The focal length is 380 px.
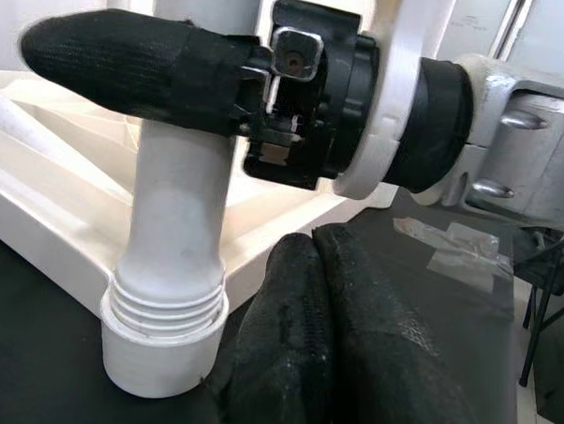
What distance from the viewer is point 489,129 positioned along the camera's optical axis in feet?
0.361

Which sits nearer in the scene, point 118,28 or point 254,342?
point 254,342

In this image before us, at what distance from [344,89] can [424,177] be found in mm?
41

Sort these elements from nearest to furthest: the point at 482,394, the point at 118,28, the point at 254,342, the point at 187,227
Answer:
the point at 254,342 < the point at 118,28 < the point at 187,227 < the point at 482,394

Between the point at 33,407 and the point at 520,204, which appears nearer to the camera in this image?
the point at 520,204

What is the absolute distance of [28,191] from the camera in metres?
0.229

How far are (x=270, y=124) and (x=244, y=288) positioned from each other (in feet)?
0.446

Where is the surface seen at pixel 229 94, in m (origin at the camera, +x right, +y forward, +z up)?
(-0.014, 0.103, 0.032)

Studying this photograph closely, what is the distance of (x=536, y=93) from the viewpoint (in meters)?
0.108

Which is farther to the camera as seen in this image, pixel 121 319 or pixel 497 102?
pixel 121 319

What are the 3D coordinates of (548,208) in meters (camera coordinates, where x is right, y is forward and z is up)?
(0.083, 0.116, 0.001)

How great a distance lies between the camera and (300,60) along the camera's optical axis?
0.103 meters

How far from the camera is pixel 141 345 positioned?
0.521ft

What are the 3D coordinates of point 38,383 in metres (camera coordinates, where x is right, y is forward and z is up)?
(-0.104, 0.166, -0.073)

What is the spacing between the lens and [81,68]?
0.328ft

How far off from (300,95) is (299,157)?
0.019m

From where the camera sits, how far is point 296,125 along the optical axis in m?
0.111

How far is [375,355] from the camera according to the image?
57 mm

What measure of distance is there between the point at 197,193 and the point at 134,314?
60mm

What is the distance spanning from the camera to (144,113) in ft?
0.360

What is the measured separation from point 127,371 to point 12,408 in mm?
43

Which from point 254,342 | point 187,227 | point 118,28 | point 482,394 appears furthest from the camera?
point 482,394
